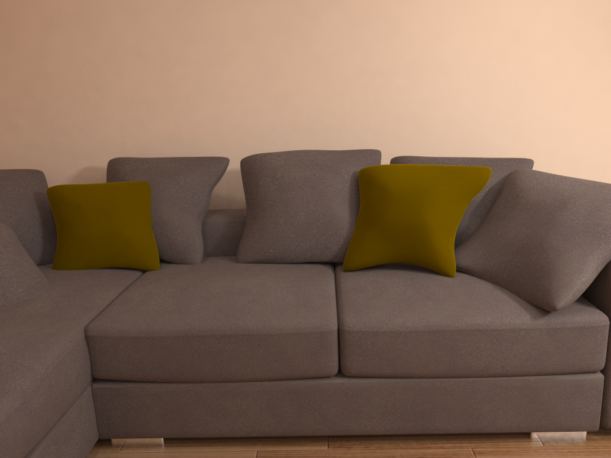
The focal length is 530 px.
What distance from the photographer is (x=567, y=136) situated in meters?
3.24

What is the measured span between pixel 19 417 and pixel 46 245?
146 centimetres

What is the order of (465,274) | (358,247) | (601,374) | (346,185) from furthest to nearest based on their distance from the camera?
(346,185) > (358,247) > (465,274) > (601,374)

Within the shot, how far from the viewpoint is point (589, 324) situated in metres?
1.98

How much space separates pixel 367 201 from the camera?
258cm

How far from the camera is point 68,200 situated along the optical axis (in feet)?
9.05

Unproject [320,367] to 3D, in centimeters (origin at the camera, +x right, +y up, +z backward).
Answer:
(6, -54, -206)

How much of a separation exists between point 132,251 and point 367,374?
138 cm

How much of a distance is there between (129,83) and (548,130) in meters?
2.58

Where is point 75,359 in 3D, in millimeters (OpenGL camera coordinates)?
(-860, -490, -1979)

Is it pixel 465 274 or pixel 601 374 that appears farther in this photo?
pixel 465 274

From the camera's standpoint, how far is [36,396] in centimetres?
171

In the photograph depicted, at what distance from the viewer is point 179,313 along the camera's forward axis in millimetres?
2126

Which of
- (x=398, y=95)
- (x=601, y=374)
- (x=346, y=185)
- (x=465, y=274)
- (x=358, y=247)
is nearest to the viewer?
(x=601, y=374)

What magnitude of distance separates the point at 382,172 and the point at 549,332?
3.44 feet

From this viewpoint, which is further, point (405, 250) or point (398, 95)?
point (398, 95)

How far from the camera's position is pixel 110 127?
3316 millimetres

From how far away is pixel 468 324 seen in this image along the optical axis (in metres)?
2.00

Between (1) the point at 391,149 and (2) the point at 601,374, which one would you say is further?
(1) the point at 391,149

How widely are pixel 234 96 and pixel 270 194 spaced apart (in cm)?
85

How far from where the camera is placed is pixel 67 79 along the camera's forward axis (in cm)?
325

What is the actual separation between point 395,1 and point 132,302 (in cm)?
223

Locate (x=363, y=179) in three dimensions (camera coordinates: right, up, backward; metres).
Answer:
(0.29, 0.25, -2.66)
